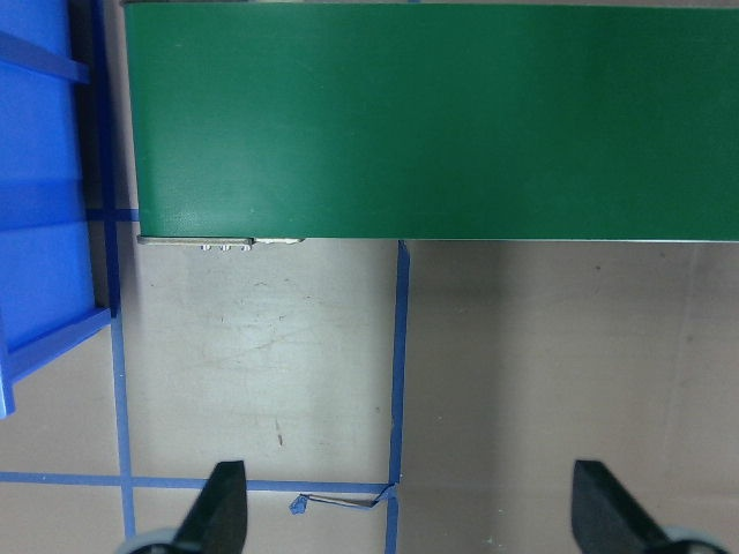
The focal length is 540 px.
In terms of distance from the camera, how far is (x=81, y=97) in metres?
0.422

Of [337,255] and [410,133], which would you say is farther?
[337,255]

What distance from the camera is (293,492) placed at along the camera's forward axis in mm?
497

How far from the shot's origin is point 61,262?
1.342ft

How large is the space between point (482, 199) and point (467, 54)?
0.095m

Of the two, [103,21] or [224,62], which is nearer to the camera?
[224,62]

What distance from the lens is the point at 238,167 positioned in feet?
1.214

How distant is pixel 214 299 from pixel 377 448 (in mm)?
197

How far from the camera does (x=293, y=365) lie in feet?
1.549

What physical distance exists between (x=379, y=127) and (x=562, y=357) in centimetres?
25.6

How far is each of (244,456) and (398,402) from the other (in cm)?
15.0

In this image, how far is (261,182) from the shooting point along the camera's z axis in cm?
37.2

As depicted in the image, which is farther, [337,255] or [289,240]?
[337,255]

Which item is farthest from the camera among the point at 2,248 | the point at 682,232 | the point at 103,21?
the point at 103,21

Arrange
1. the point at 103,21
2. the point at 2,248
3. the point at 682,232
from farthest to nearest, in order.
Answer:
the point at 103,21, the point at 682,232, the point at 2,248

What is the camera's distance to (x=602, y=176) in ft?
1.217

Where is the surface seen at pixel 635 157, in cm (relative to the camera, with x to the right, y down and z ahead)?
(17.5, -8.2, 36.8)

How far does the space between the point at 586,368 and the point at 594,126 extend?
8.45 inches

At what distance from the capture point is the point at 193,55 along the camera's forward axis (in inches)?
13.97

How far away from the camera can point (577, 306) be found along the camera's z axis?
0.459 meters

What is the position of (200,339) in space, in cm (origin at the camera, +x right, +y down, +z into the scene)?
(-15.5, 5.4, 46.8)

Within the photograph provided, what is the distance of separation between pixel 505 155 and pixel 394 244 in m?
0.122

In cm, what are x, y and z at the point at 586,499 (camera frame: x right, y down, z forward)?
(5.1, 5.4, 13.2)
